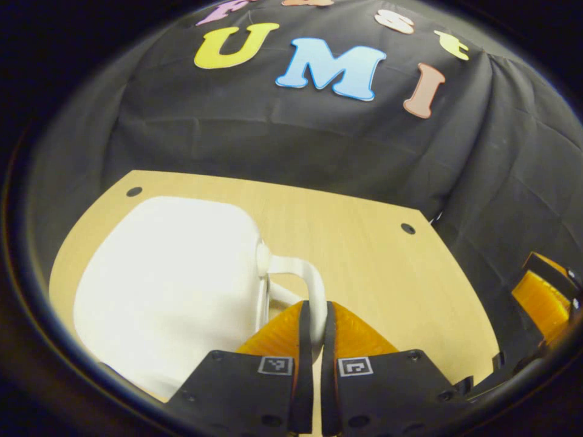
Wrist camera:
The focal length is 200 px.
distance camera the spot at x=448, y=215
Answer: 72.8 centimeters
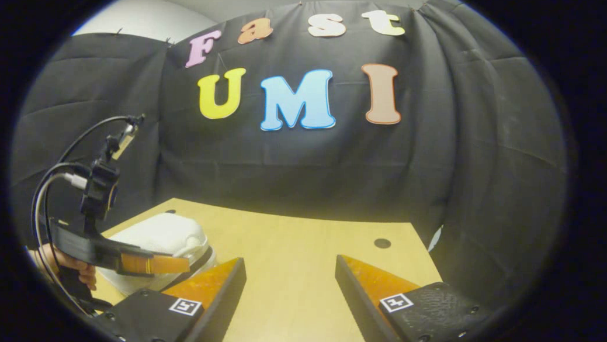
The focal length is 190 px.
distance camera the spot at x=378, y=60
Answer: 64.9 centimeters
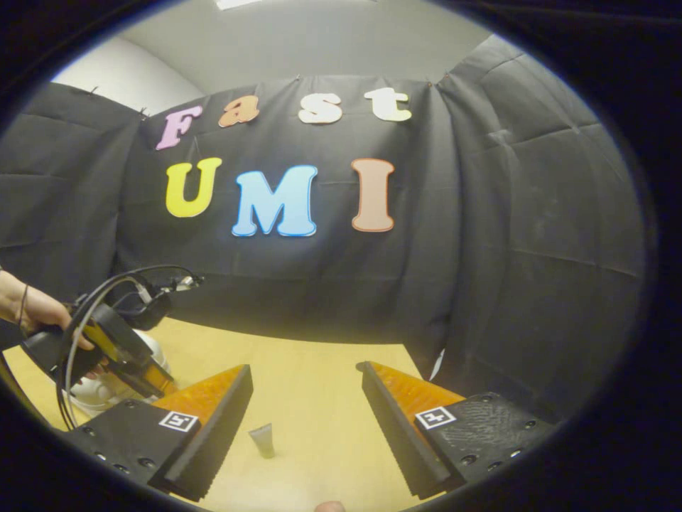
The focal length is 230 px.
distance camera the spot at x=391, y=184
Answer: 79.0 centimeters
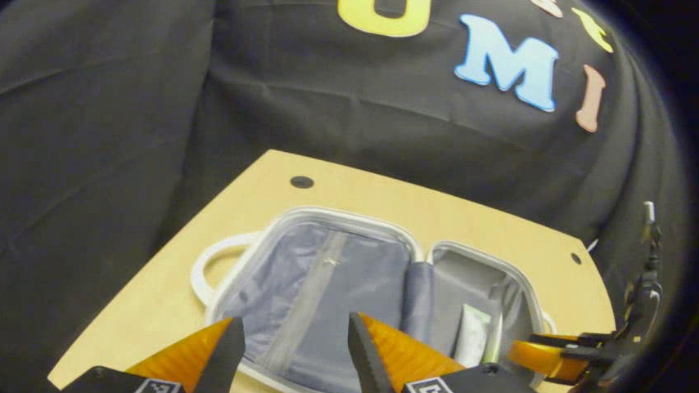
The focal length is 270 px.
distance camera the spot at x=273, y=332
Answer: 26.3 centimeters
